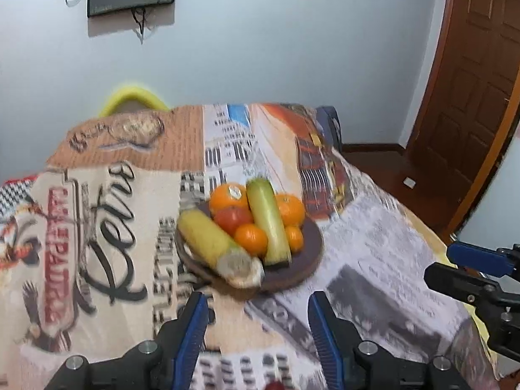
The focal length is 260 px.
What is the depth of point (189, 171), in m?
0.457
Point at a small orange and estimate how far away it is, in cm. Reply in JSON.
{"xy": [295, 237], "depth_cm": 32.0}
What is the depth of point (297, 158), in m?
0.490
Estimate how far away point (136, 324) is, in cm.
24.0
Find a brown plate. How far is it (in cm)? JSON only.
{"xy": [280, 277], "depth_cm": 28.3}
